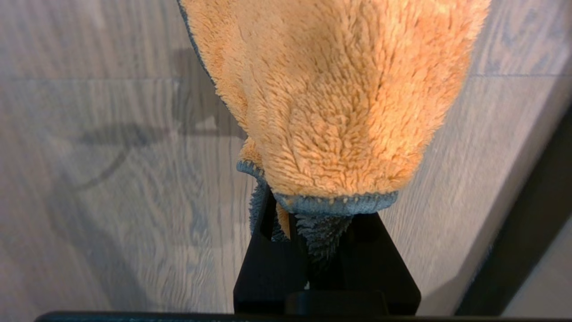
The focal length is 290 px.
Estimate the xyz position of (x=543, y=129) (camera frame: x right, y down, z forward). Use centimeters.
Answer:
(27.3, -3.2, 29.6)

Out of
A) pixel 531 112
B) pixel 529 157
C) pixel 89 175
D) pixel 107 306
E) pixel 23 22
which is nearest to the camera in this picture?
pixel 23 22

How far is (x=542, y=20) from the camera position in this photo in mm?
237

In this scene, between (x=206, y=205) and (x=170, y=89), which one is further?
(x=206, y=205)

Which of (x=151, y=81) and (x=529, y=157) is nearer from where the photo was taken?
(x=151, y=81)

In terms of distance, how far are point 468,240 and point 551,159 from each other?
5.39 inches

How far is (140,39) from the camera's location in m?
0.212

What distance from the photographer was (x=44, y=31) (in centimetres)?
20.0

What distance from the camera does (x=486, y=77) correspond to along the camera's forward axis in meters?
0.257

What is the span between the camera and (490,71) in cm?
25.4

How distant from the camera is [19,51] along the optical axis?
20.3cm

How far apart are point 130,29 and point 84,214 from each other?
0.181 metres

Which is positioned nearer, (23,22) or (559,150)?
(23,22)

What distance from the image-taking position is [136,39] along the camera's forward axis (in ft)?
0.695

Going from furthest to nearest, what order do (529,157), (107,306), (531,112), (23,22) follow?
(107,306) → (529,157) → (531,112) → (23,22)

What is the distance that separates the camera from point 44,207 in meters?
0.263

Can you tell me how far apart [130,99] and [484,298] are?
1.699 feet

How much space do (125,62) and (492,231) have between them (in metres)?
0.459

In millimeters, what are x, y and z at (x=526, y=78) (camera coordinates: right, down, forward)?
(226, -77, 263)

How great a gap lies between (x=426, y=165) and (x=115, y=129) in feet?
0.988

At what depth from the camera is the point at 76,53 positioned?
8.24 inches

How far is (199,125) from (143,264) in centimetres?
18.0

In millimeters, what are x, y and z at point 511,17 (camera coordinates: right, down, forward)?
(188, -118, 233)
